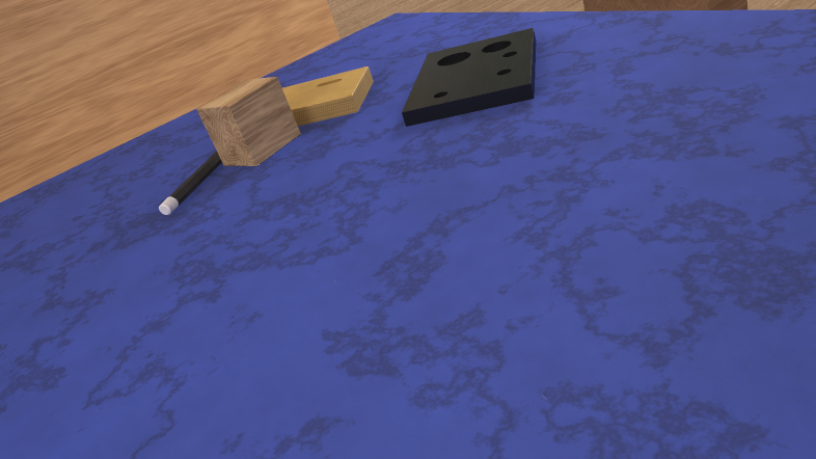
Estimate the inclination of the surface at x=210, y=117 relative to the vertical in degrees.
0

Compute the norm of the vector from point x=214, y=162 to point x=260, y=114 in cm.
6

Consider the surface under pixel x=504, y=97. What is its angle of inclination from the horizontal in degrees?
90

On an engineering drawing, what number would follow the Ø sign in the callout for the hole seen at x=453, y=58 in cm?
3

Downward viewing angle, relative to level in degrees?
28

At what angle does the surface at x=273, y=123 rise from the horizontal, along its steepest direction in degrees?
90

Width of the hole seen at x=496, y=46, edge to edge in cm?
3

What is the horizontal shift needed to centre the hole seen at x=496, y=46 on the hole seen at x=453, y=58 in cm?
4

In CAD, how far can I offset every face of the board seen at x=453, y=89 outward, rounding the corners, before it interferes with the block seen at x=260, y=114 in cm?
10

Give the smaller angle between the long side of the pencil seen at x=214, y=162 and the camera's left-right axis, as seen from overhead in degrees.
75

